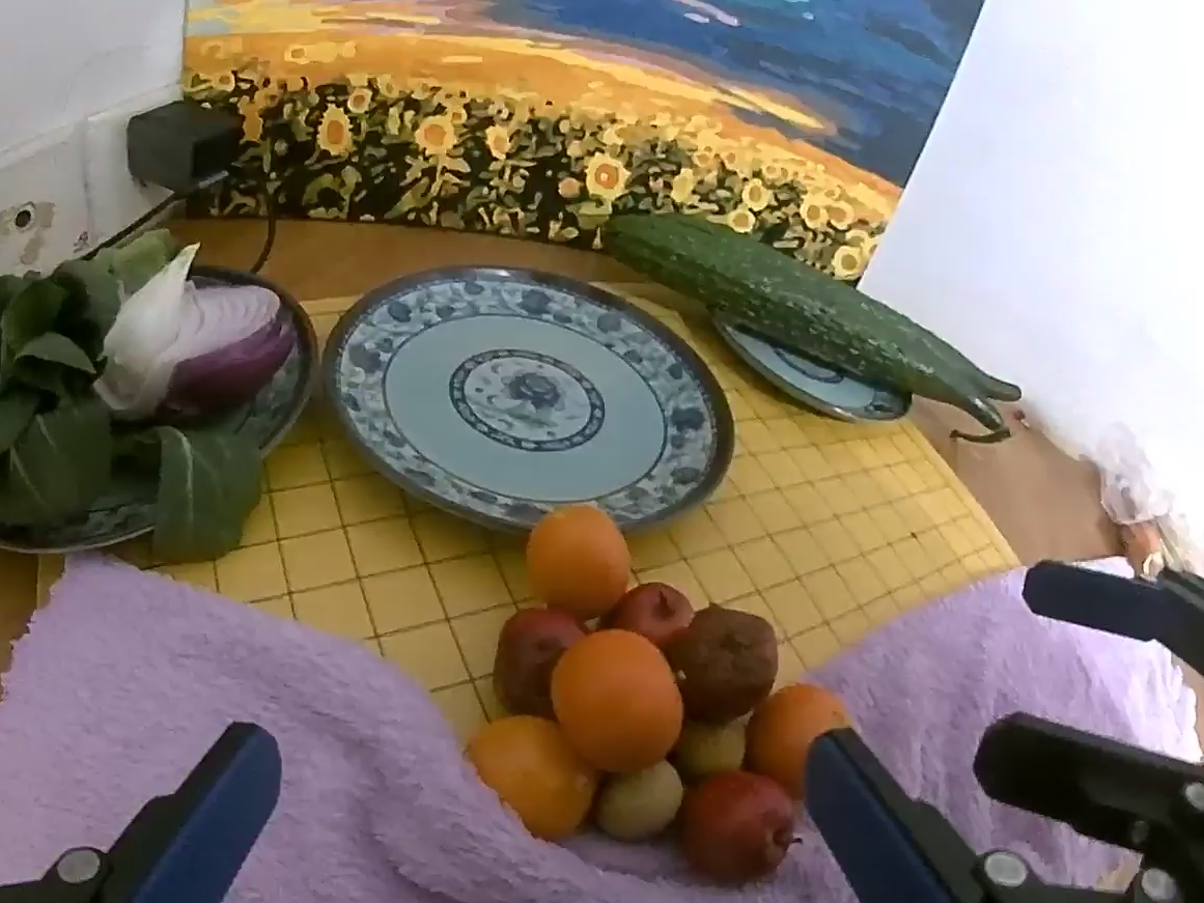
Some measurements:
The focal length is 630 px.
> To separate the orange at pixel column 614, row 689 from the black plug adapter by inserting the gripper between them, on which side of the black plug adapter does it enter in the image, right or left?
Right
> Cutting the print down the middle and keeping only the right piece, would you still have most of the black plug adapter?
No
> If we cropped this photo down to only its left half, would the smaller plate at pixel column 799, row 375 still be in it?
No
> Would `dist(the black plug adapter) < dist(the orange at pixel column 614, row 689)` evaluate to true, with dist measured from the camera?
No
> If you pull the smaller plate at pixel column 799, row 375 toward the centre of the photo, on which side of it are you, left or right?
Left
